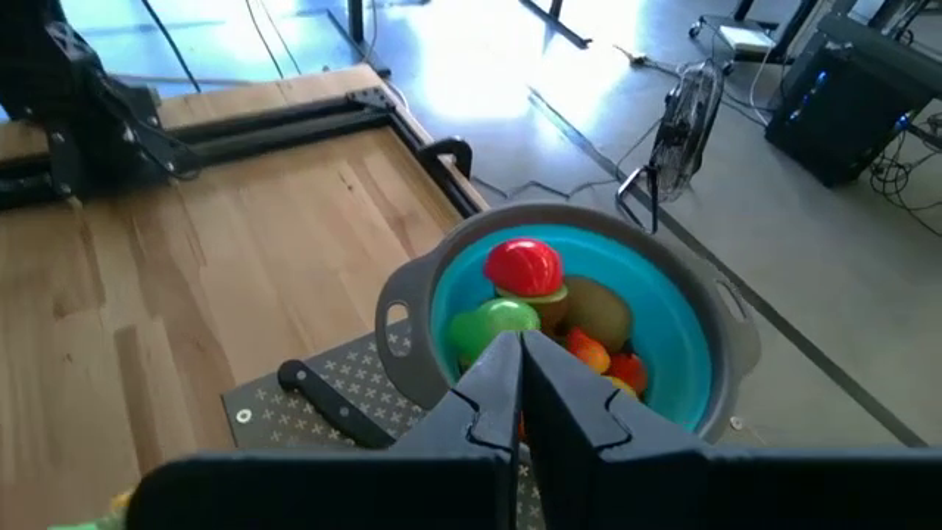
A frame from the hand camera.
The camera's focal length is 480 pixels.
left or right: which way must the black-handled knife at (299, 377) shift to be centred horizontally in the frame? Right.
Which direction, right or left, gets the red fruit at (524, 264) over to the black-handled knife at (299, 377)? Left.
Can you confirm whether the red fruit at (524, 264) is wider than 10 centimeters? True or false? False.
